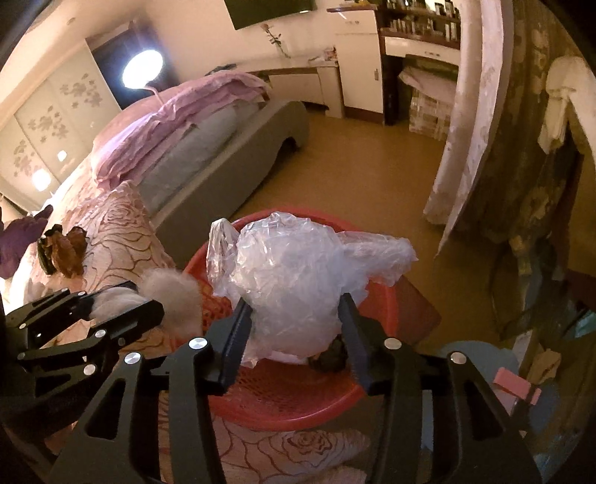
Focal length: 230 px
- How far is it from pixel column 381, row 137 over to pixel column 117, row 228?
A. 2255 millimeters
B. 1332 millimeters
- B
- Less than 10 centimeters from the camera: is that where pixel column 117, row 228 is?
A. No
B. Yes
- A
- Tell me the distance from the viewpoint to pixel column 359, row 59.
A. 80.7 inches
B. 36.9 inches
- B
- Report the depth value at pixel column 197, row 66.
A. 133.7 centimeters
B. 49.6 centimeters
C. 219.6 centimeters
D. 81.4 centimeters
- C
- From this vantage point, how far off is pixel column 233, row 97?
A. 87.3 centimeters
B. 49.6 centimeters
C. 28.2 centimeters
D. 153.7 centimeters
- A
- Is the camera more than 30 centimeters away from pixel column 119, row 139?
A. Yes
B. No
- A
